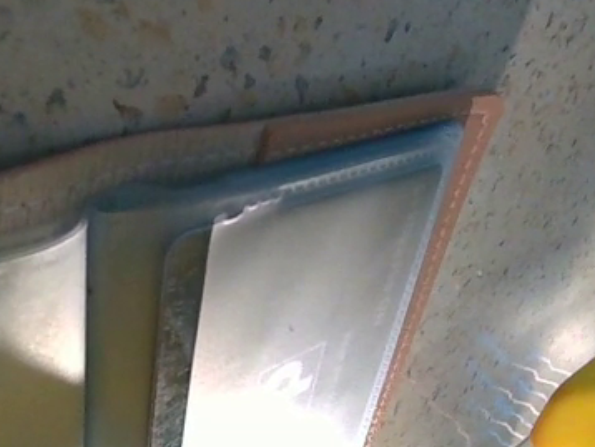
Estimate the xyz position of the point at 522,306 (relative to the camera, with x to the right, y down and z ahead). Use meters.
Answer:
(0.078, 0.029, 0.234)

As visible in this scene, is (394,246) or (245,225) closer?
(245,225)

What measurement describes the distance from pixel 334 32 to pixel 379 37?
1.1 centimetres

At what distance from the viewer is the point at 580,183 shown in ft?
0.707

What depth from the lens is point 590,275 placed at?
292 millimetres

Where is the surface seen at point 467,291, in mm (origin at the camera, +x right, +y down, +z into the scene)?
(46, 19, 183)

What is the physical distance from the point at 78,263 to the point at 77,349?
0.035ft

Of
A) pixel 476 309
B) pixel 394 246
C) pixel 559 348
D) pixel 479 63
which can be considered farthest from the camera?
pixel 559 348

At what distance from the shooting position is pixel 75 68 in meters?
0.064

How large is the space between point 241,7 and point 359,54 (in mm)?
26

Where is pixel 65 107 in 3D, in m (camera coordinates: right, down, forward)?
(-0.024, -0.012, 0.065)

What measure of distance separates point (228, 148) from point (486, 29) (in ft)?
0.215

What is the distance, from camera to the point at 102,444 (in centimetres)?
7.8

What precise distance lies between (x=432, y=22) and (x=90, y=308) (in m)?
0.073

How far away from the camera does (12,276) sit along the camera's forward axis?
5.8cm

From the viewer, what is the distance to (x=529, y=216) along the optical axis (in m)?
0.192

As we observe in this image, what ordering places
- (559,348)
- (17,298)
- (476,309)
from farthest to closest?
(559,348)
(476,309)
(17,298)

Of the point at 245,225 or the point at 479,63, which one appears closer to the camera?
the point at 245,225

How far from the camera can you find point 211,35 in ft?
0.248

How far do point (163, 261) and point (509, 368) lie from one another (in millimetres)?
222

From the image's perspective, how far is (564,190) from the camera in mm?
205

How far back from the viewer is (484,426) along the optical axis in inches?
11.09

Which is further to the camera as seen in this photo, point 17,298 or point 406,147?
point 406,147
